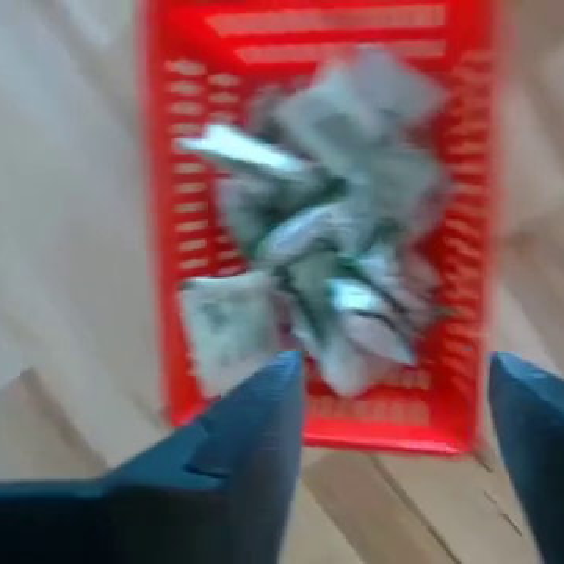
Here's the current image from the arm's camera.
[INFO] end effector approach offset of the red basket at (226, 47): 4.3 in
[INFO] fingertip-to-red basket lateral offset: left: 2.3 in
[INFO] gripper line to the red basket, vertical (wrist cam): up: 2.8 in
